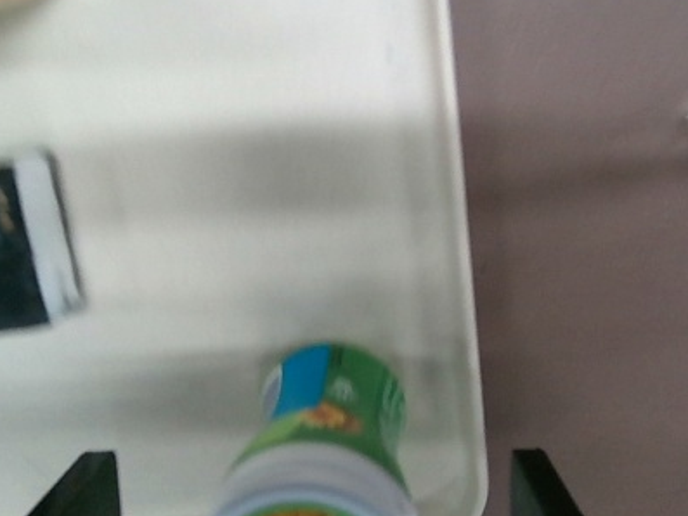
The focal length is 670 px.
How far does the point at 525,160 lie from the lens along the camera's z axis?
21.3cm

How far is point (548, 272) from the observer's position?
0.736 ft

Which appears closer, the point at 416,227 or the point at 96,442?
the point at 416,227

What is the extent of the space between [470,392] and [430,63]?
0.365ft

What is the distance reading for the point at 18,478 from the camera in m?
0.261

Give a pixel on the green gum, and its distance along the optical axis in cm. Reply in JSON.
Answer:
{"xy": [314, 499], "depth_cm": 15.5}

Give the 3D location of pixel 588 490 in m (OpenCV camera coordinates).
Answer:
(0.091, 0.087, 0.249)

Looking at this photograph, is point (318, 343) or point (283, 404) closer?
point (283, 404)

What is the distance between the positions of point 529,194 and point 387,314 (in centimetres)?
6.2

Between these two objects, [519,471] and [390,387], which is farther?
[390,387]

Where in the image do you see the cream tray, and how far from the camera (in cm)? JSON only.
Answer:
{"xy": [236, 21], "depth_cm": 20.4}

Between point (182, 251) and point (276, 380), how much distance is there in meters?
0.054

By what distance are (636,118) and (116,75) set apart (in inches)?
6.52

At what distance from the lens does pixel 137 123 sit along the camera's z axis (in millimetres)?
216

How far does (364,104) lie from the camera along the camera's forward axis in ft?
0.688

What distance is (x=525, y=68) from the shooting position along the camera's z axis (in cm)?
20.4

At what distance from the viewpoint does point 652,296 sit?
224 mm

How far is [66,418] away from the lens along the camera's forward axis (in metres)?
0.252

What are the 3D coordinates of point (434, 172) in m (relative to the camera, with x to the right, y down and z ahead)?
(0.029, -0.028, 0.215)
